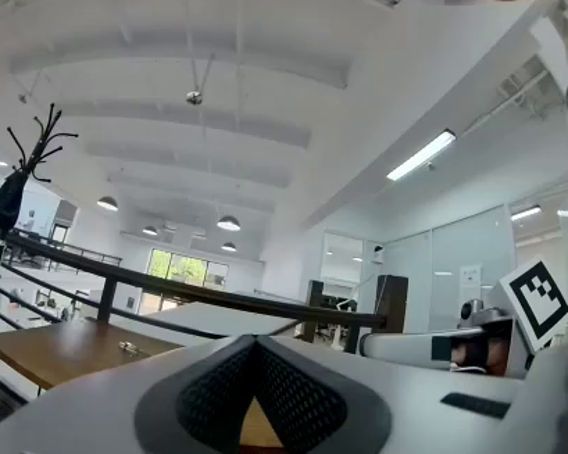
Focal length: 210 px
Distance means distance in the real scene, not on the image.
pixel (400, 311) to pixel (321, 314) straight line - 0.58 m
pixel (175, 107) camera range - 3.10 m
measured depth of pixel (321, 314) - 1.13 m
